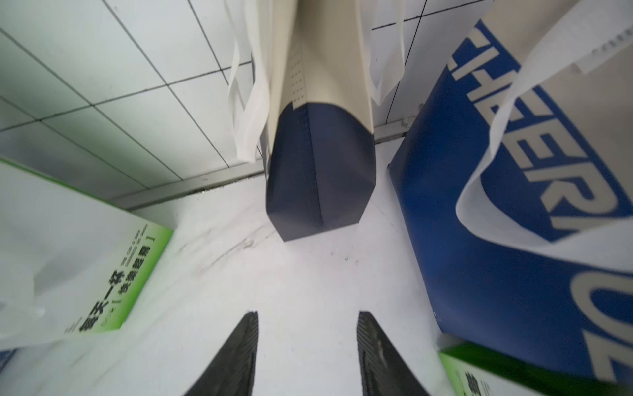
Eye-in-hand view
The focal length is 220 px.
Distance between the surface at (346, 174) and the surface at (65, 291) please 0.259 metres
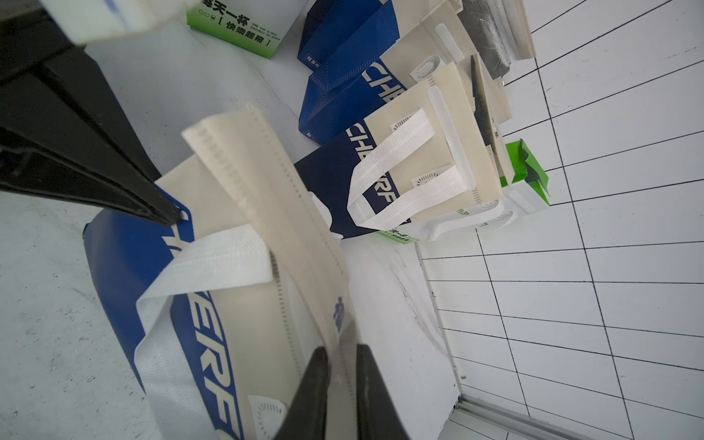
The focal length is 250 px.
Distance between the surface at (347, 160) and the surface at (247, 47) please 0.259 metres
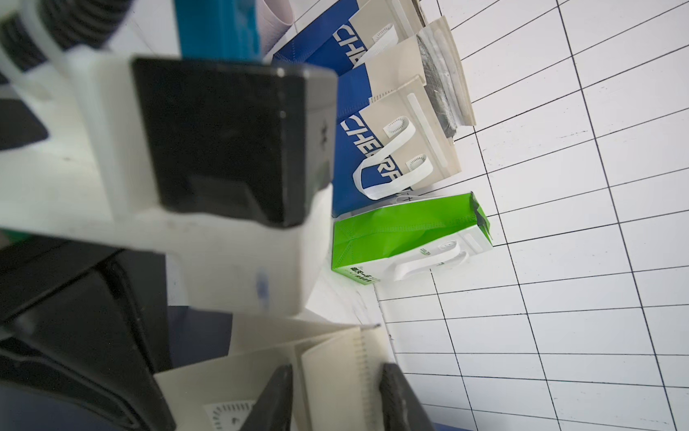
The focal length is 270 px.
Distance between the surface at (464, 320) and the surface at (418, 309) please 0.100 metres
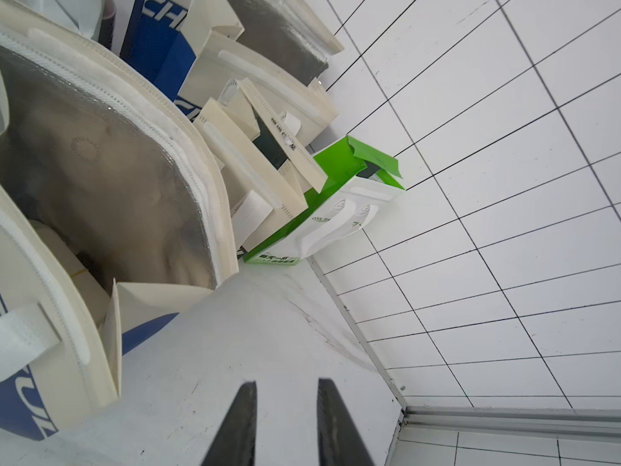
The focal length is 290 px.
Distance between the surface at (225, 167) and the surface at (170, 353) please 0.276 metres
